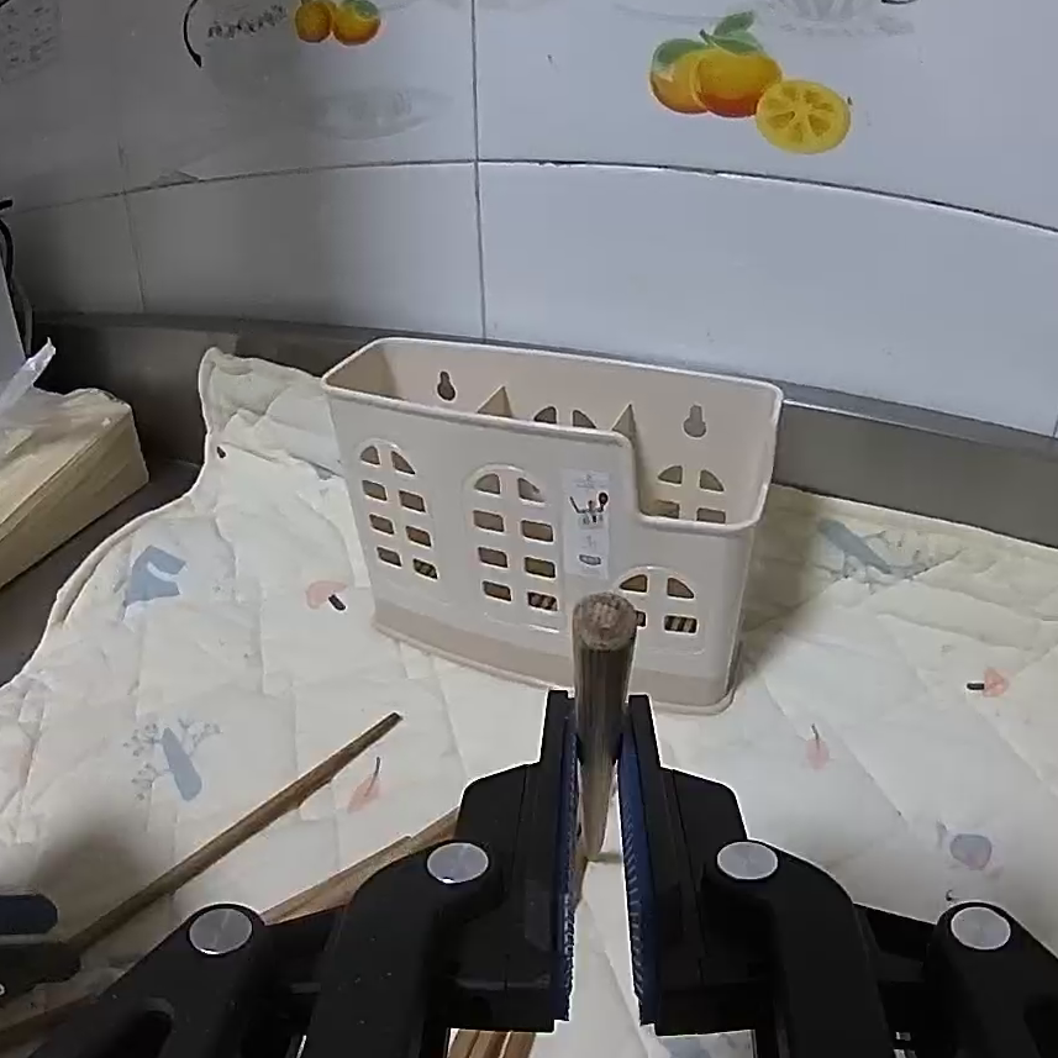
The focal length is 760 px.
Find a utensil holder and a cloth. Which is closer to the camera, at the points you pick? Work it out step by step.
Utensil holder: at (551, 503), depth ≈ 30.3 cm
Cloth: at (959, 675), depth ≈ 35.9 cm
Depths: 30.3 < 35.9
Closer: utensil holder
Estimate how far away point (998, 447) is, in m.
0.344
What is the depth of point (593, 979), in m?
0.240
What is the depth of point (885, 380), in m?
0.375
